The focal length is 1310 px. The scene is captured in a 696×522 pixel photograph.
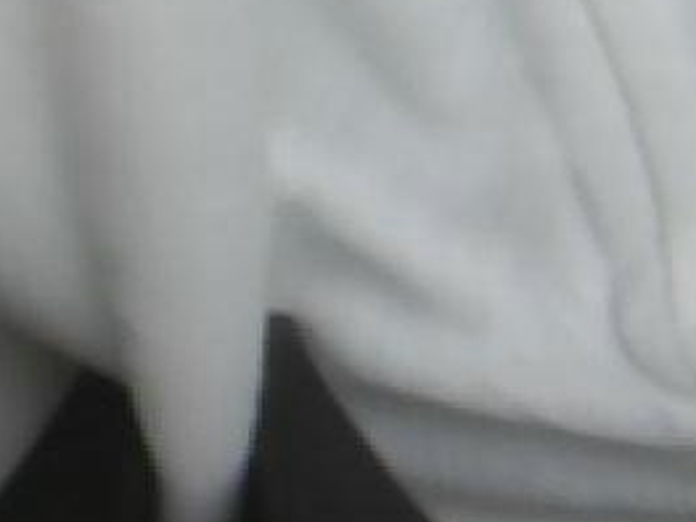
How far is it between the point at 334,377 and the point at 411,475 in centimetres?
1.2

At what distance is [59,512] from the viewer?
8.5 cm

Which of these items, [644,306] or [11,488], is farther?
[644,306]

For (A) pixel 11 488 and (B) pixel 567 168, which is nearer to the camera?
(A) pixel 11 488

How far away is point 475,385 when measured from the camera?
0.404ft

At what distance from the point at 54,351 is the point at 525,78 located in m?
0.049

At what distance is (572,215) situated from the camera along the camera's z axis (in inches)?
4.73

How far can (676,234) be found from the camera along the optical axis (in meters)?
0.122

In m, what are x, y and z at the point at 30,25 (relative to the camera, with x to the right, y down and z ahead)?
(-0.026, -0.019, 0.106)

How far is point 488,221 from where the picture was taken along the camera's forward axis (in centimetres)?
11.9

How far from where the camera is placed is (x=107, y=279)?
11.5cm

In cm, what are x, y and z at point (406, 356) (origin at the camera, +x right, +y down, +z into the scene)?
(0.5, 0.8, 12.2)

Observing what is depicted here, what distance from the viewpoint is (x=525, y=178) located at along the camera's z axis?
0.388 feet

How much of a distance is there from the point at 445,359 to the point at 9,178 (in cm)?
4.2

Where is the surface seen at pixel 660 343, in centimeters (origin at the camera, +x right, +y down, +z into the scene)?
(2.8, 0.7, 12.4)

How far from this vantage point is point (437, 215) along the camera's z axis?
4.65 inches

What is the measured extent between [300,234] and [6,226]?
0.026 meters

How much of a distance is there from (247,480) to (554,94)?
4.3cm

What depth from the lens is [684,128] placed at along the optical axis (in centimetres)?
11.8

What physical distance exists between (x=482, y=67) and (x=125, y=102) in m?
0.031
